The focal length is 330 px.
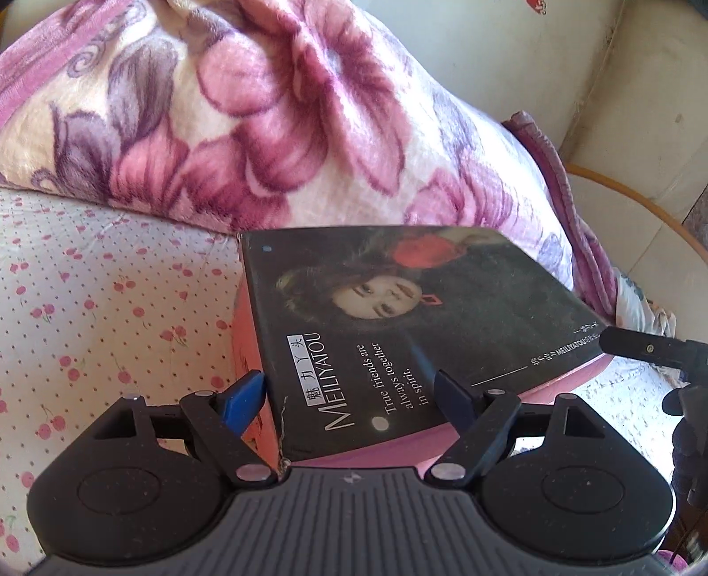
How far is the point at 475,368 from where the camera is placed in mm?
159

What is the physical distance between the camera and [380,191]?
0.442 m

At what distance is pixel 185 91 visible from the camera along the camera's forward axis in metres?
0.319

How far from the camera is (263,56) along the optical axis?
343 mm

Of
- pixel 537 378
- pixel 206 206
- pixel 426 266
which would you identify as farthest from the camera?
pixel 206 206

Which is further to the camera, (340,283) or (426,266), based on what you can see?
(426,266)

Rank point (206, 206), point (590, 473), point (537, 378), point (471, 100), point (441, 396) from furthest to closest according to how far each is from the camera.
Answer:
point (471, 100) → point (206, 206) → point (537, 378) → point (441, 396) → point (590, 473)

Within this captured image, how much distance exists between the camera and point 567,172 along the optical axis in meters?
1.309

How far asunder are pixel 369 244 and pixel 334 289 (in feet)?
0.215

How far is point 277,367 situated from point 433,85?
1.892 ft

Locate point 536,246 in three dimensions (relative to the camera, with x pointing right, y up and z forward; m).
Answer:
(0.396, 0.103, 0.623)

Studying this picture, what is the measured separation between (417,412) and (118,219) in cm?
45.0

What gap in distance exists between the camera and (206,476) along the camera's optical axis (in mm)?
56

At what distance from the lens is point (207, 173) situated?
0.378 m

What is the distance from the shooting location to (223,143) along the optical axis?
36.8 cm

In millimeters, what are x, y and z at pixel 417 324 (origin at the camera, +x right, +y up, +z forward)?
(36, -16, 178)

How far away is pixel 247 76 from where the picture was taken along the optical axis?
1.115 ft

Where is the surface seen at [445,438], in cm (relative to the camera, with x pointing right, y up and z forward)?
(4.1, -6.2, 13.0)

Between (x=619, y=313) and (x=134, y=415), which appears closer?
(x=134, y=415)

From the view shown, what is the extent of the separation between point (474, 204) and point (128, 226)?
1.713 ft

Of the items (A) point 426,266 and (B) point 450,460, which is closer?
(B) point 450,460

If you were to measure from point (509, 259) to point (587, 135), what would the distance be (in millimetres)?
1699

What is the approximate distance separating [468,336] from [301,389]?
0.100 m
